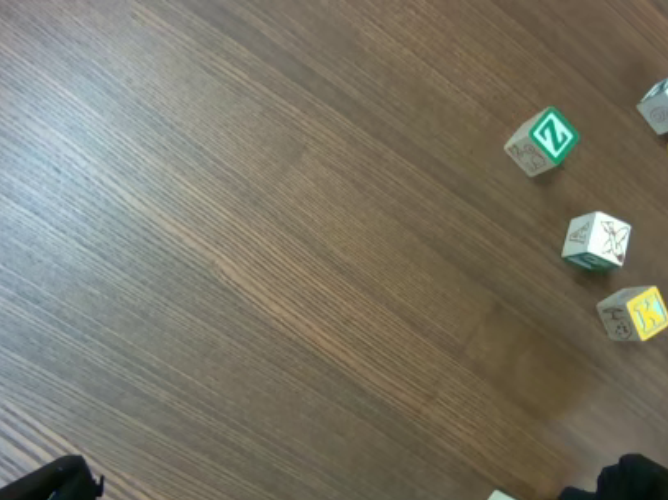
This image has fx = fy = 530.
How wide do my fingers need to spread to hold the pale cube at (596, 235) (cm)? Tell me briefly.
Edge to edge, the pale cube at (596, 235) spans 3.8 cm.

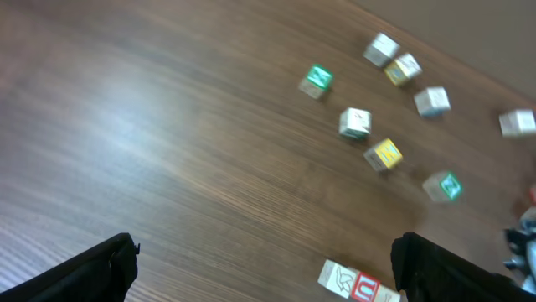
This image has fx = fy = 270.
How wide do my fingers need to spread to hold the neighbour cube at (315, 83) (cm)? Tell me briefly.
Edge to edge, the neighbour cube at (315, 83) spans 3.4 cm.

